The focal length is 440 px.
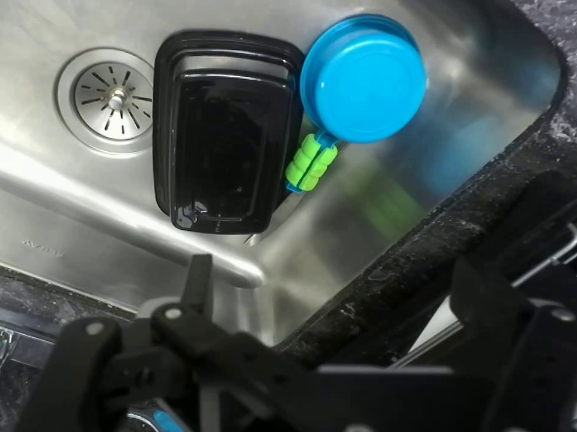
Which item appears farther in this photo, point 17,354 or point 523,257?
point 17,354

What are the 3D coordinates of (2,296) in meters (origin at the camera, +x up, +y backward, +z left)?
(-0.076, -0.395, 0.269)

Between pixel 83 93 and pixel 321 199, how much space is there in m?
0.284

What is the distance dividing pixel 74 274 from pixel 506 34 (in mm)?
438

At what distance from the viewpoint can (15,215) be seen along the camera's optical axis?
438mm

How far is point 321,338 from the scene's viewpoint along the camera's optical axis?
48.5 centimetres

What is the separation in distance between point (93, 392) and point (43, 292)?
372 mm

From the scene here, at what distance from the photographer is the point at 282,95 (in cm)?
41.1

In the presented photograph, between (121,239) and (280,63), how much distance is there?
269mm

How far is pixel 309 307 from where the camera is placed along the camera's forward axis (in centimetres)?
49.5

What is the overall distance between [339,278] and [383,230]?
7.1 cm

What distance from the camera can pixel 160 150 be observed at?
452 millimetres

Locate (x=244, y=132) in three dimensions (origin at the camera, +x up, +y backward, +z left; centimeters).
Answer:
(8.1, -42.5, 4.3)

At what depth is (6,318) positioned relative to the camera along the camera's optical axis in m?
0.400

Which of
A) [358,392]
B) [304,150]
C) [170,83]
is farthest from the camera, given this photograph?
[304,150]

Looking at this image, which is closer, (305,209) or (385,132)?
(385,132)

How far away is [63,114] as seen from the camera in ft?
1.395

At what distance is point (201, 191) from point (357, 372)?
388mm

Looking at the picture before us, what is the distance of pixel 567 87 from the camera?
12.73 inches

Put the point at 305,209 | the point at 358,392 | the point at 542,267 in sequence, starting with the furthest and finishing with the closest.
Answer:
the point at 305,209 > the point at 542,267 > the point at 358,392

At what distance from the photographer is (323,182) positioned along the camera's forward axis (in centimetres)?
52.3

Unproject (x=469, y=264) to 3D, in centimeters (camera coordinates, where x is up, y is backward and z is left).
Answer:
(-1.6, -15.5, -6.1)

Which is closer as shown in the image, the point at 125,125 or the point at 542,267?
the point at 542,267
